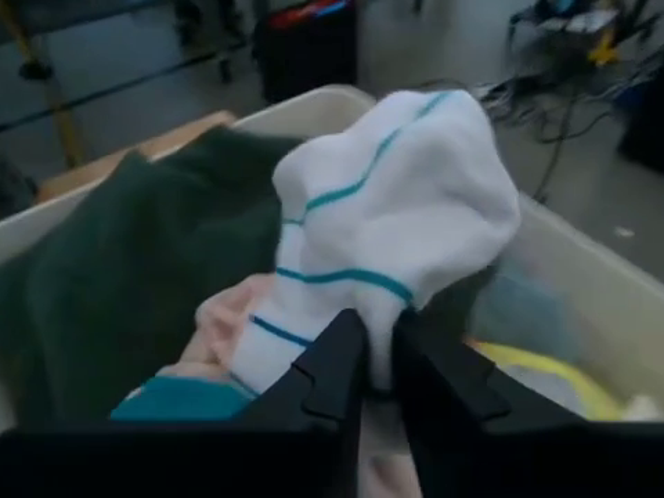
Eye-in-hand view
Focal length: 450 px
In the photo, does the bin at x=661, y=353 appear to the left of the hand? Answer yes or no.
Answer: no
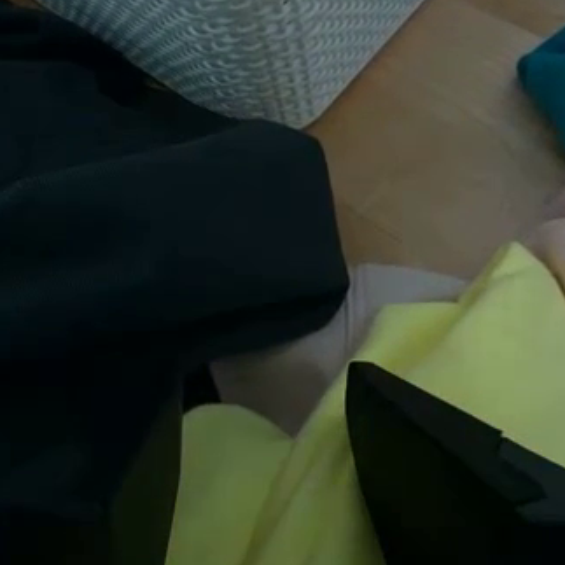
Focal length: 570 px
In the photo, does the yellow garment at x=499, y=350 appear to the left of the hand? Answer yes or no.
Answer: no
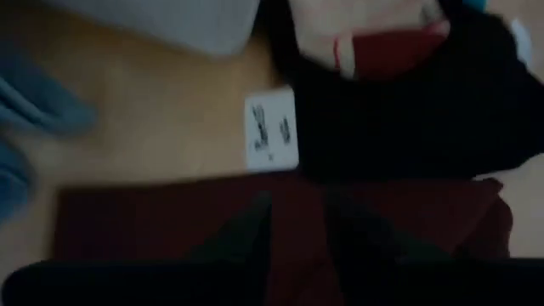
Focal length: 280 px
In the photo, does the cloth itself at x=123, y=223 appear to the left of the hand? Answer yes or no.
Answer: yes
